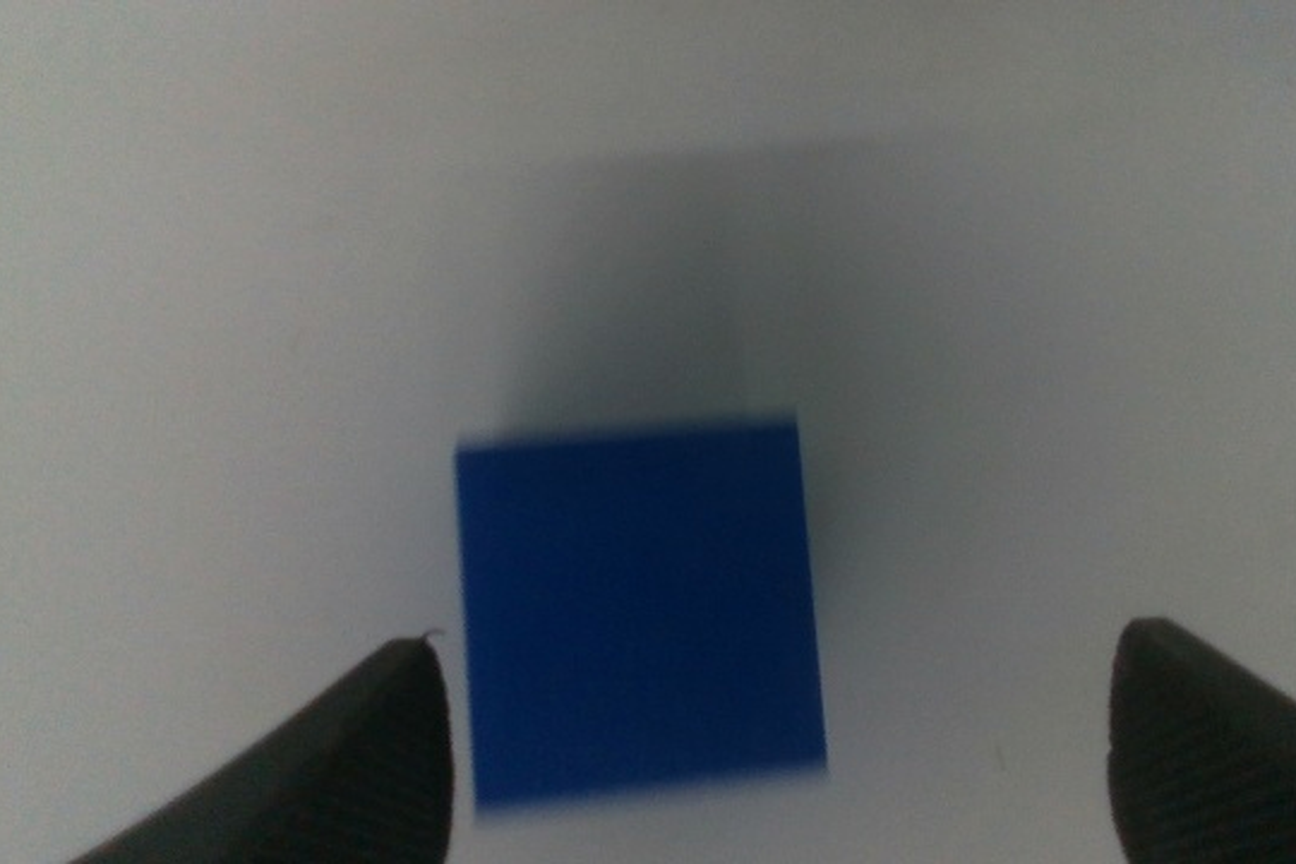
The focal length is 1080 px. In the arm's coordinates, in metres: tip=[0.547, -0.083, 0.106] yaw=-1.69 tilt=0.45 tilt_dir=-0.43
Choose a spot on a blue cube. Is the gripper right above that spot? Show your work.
Blue cube: pixel (642, 601)
Spot straight below the gripper: (737, 645)
Gap right in the picture ≈ -0.014 m
Gap up in the picture ≈ 0.007 m
Picture right, in the arm's axes = (cos(yaw), sin(yaw)) = (cos(-1.69), sin(-1.69)) = (-0.119, -0.993)
Picture up, in the arm's axes = (-sin(yaw), cos(yaw)) = (0.993, -0.119)
Move = gap right * picture right + gap up * picture up = -0.014 * (-0.119, -0.993) + 0.007 * (0.993, -0.119) = (0.009, 0.013) m
Goal = tip + move = (0.547, -0.083) + (0.009, 0.013) = (0.556, -0.070) m
Distance to move = sqrt(0.009^2 + 0.013^2) = 0.016 m
Lined up (within 0.02 m)? 0.016 < 0.02, so yes
